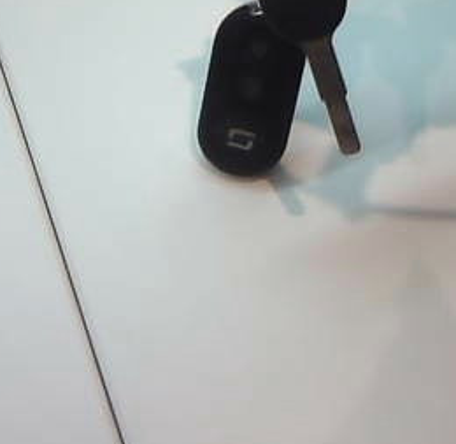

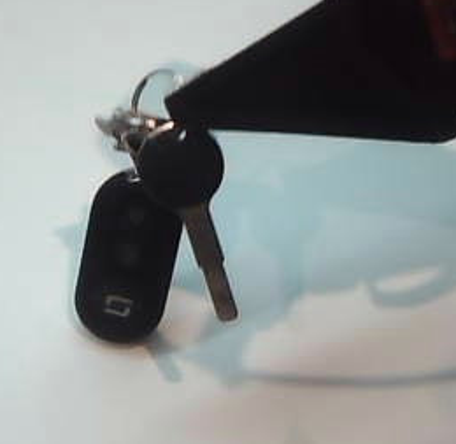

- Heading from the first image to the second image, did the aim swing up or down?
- up
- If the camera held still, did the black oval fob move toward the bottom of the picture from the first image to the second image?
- yes
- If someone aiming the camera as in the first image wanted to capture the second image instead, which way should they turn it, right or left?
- right
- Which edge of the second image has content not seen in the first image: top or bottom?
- top
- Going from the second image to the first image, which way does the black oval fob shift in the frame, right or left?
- right
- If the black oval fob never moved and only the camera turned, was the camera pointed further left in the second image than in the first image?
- no
